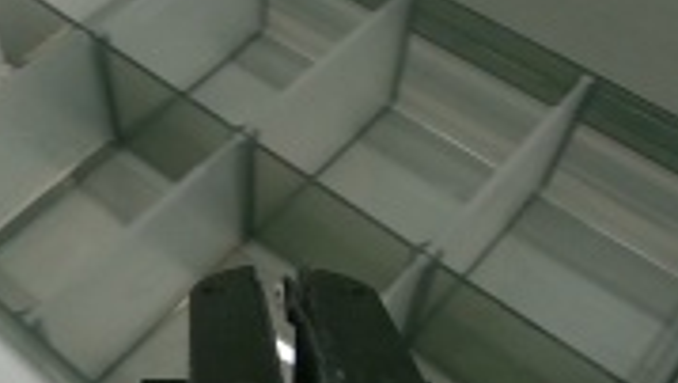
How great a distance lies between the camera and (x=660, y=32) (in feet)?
0.885

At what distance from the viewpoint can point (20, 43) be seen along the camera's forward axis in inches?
8.82

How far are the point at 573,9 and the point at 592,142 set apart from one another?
7.7 cm

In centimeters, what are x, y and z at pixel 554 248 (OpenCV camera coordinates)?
(5.3, 1.5, 21.9)

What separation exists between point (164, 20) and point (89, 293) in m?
0.087

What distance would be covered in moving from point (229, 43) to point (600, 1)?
0.381 ft

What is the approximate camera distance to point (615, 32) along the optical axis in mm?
269

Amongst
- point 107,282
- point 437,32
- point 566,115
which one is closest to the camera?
point 107,282

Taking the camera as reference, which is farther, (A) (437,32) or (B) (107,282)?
(A) (437,32)

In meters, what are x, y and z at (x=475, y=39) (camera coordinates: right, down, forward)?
(0.032, -0.036, 0.213)

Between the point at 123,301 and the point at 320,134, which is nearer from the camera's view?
the point at 123,301

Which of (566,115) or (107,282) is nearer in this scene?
(107,282)

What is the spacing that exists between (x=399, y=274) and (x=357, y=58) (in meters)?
0.060

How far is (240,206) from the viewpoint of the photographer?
0.198 meters

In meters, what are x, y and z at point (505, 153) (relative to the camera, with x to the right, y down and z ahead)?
(0.044, -0.010, 0.238)

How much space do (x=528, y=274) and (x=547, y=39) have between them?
8.5 cm

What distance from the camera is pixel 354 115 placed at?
0.227m

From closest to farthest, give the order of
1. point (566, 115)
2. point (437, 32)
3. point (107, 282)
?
1. point (107, 282)
2. point (566, 115)
3. point (437, 32)

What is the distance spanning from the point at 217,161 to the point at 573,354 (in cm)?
8.0

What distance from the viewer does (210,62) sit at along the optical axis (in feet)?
0.807

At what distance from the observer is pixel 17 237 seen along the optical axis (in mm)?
206

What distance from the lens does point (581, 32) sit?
0.878 ft

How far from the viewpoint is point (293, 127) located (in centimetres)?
20.0
